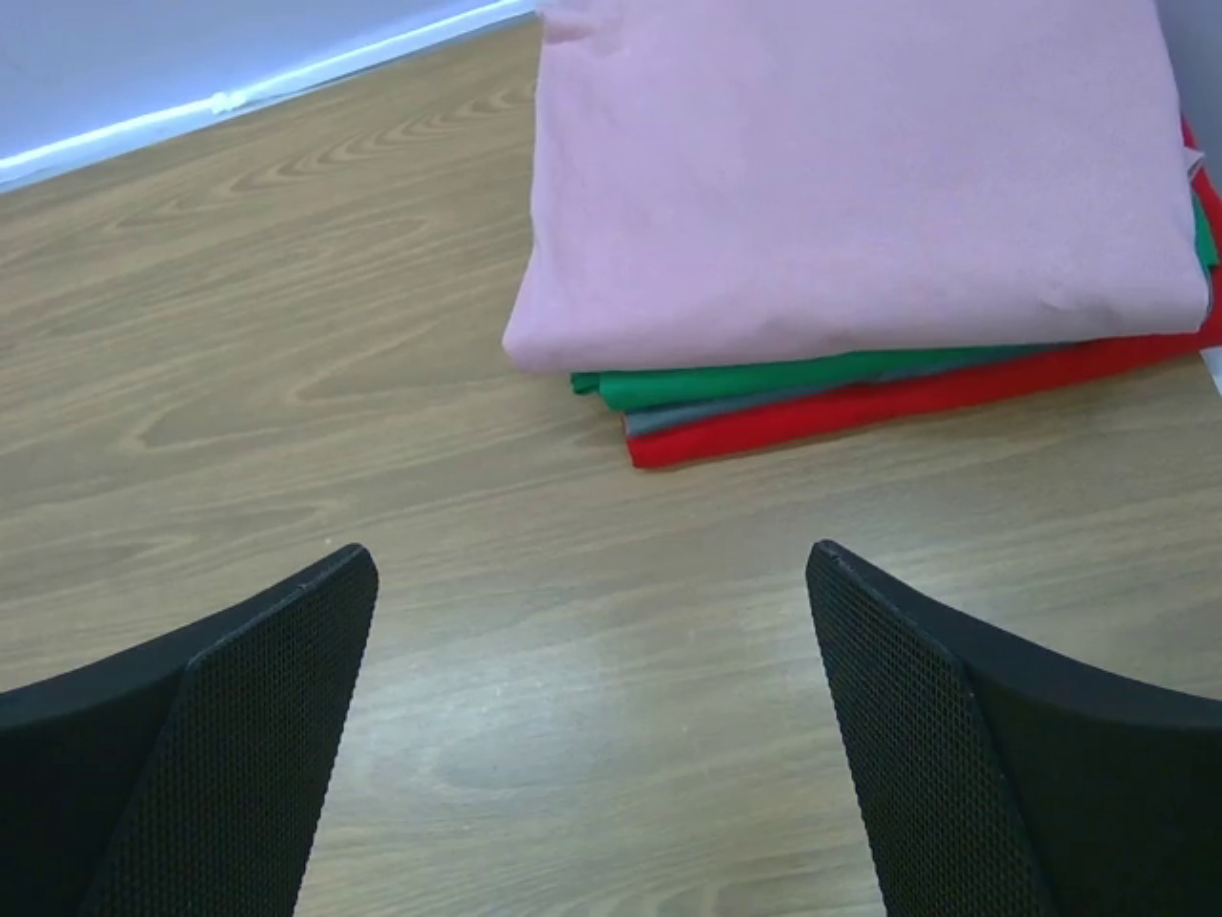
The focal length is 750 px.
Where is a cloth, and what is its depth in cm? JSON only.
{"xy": [783, 180], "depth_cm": 29.8}
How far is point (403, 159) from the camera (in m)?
0.470
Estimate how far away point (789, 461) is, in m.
0.349
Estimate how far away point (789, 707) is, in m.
0.315
